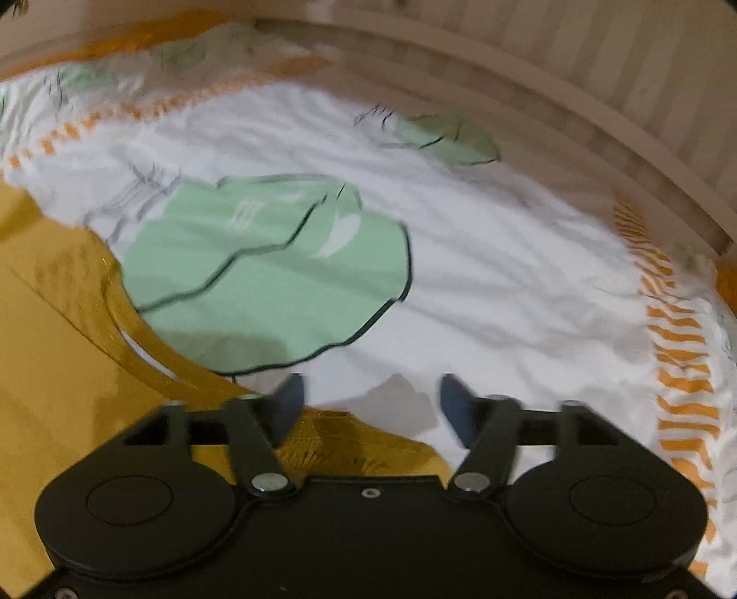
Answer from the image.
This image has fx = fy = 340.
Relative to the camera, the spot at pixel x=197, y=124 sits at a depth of 39.1 centimeters.
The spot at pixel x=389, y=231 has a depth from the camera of 26.2 centimeters.
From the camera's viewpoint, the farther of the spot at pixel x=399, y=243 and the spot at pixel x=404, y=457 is the spot at pixel x=399, y=243.
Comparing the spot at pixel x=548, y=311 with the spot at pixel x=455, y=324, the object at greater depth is the spot at pixel x=548, y=311.
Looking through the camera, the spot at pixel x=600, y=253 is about 37.2 centimeters away.
